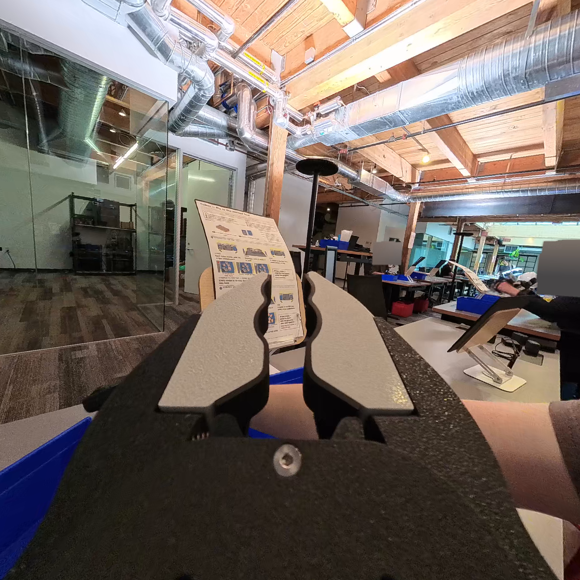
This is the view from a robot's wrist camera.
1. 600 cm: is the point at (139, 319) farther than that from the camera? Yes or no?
No
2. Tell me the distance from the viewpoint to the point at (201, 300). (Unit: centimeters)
57.9 cm
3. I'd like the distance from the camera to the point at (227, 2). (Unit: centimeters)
242.4 cm
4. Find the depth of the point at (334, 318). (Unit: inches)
3.7 in
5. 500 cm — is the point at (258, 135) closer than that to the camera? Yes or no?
Yes
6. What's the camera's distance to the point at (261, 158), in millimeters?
4527 mm
